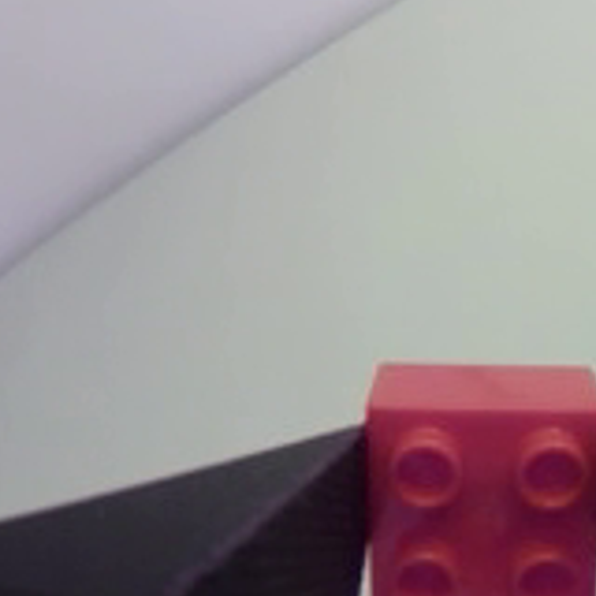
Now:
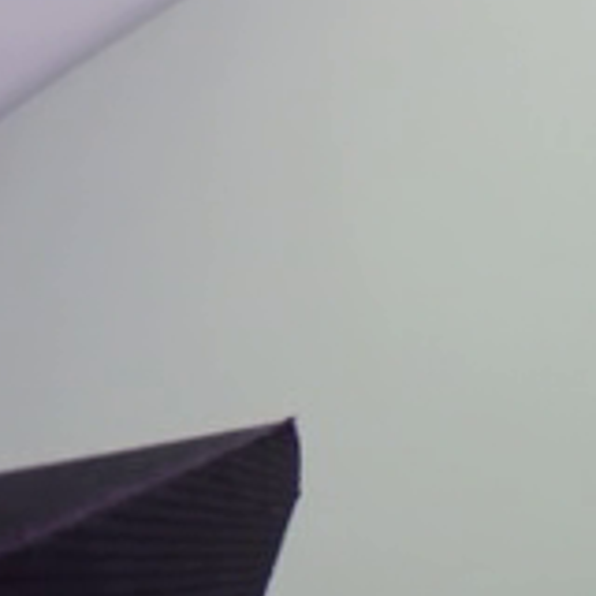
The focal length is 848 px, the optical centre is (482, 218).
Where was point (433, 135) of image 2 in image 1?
[404, 269]
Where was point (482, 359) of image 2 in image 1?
hidden
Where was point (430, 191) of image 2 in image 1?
[402, 321]
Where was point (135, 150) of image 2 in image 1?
[137, 297]
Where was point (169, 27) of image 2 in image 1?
[161, 177]
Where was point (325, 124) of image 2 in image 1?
[308, 264]
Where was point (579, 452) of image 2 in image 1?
hidden
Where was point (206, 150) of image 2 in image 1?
[202, 294]
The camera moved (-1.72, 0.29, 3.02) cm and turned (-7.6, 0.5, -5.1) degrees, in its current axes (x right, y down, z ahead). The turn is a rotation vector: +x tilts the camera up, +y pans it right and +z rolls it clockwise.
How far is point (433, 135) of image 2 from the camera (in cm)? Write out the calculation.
In image 1: (404, 269)
Lens distortion: small
Without the rotation = (404, 269) rotated by (7.6, -0.5, 5.1) degrees = (397, 149)
Disparity in x = 397 - 433 = -36 px
Pixels from centre = 397 - 482 = -85 px
Depth = (focal length * move right - pixels from centre * move ahead) / disparity = (848 * (-1.72) - (-85) * 3.02) / (-36) = (-1458.56 - (-256.7)) / (-36) = -1201.86 / (-36) = 33.4 cm
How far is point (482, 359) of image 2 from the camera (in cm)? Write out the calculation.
In image 1: hidden, so can't triangulate
Depth ~ 24.8 cm
